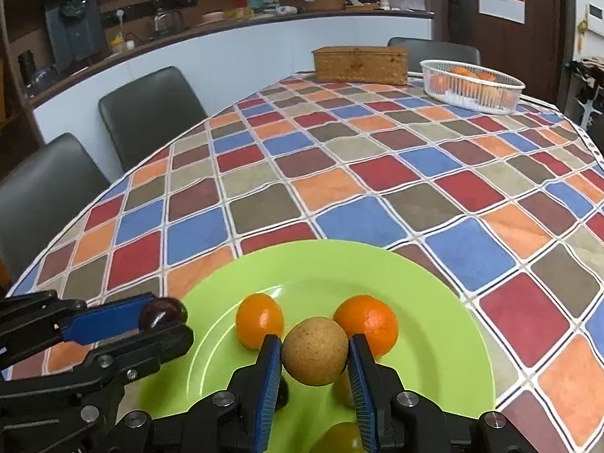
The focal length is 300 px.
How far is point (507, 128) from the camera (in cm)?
44.1
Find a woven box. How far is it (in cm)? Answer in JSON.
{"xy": [359, 63], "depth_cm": 64.8}
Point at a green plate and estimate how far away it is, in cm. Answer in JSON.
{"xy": [431, 297], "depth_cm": 18.9}
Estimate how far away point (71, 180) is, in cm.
57.8
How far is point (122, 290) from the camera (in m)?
0.247
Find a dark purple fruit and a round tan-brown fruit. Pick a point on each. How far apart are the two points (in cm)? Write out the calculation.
Dark purple fruit: pixel (163, 312), depth ≈ 13.2 cm
Round tan-brown fruit: pixel (315, 351), depth ≈ 10.8 cm
Gap across the image ≈ 7.5 cm
Depth gap = 13.2 − 10.8 = 2.4 cm
Straight-line distance = √(gap across the image² + depth gap²) = √(7.5² + 2.4²) = 7.9 cm
